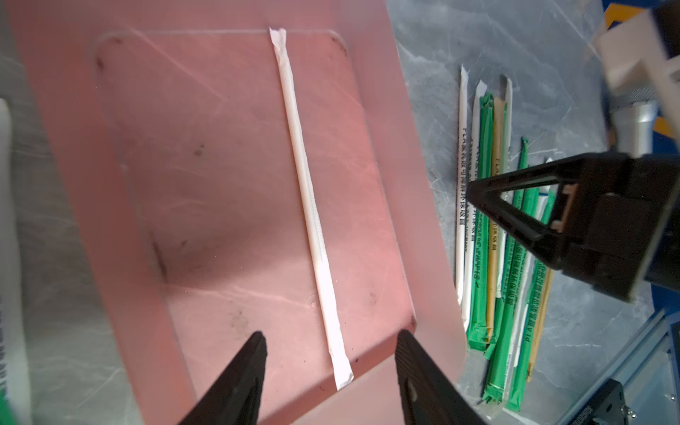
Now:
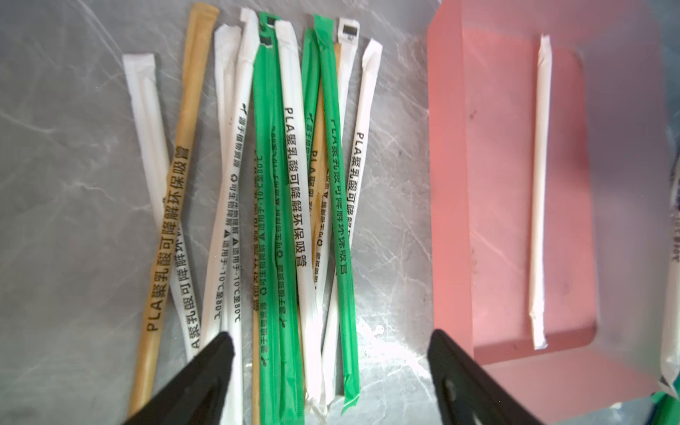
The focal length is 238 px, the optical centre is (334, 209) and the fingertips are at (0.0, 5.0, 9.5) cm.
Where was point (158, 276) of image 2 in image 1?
out of view
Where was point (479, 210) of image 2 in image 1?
[239, 261]
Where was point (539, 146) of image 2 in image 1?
[299, 163]
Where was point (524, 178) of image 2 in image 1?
[294, 203]
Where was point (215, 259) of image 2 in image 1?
out of view
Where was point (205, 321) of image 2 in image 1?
out of view
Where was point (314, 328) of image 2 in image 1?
out of view
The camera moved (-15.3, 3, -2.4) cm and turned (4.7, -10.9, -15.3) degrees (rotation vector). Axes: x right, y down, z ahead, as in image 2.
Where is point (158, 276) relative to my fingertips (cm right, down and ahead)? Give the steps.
Match in image 1: out of view, so can't triangulate
Estimated depth ≈ 12.3 cm
Right of the camera ≈ -9.1 cm
Down from the camera ≈ 3.3 cm
From the fingertips = (right, down, depth) - fingertips = (-9.1, 3.3, 12.3) - (0.0, 5.0, 9.5) = (-9.1, -1.7, 2.8) cm
Between the fingers? no
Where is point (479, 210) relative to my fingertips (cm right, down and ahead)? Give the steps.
Match in image 1: (239, 261)
Lens distortion: small
Without the rotation = (239, 261) rotated by (-4.7, 10.9, 15.3) degrees = (275, 258)
Disparity in x = 275 - 479 = -204 px
Pixels from centre = 275 - 334 = -59 px
Depth = (focal length × move right - pixels from centre × move ahead) / disparity = (238 × (-15.3) - (-59) × (-2.4)) / (-204) = (-3641.4 - 141.6) / (-204) = -3783 / (-204) = 18.5 cm
Right of the camera = (x - centre x) × depth / focal length = (479 - 334) × 18.5 / 238 = 11.3 cm
Down from the camera = (y - centre y) × depth / focal length = (210 - 209) × 18.5 / 238 = 0.1 cm
From the fingertips = (right, down, depth) - fingertips = (11.3, 0.1, 18.5) - (0.0, 5.0, 9.5) = (11.3, -4.9, 9.0) cm
Between the fingers? no
